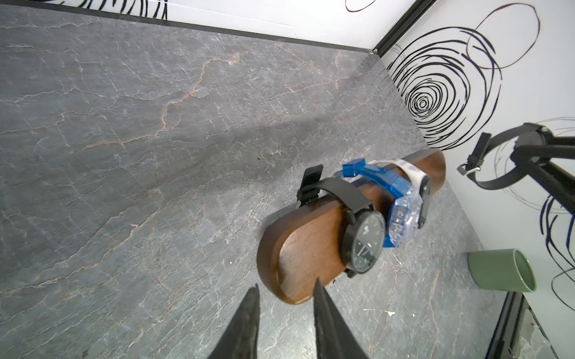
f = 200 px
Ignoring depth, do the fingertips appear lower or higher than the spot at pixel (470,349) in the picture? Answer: Higher.
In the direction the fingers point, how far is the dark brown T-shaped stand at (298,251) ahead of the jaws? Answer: 2.0 cm.
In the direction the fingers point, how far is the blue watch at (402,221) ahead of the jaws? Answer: 5.2 cm.
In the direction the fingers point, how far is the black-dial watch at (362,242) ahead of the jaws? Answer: 3.6 cm.
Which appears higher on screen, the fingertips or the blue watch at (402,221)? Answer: The blue watch at (402,221).
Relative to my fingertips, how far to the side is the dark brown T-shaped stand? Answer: 0.7 cm right.
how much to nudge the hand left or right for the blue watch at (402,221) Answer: 8.2 cm right.
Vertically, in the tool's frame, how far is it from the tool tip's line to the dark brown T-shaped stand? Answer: 0.6 cm up.
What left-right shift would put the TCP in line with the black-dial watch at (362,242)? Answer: 4.9 cm right.
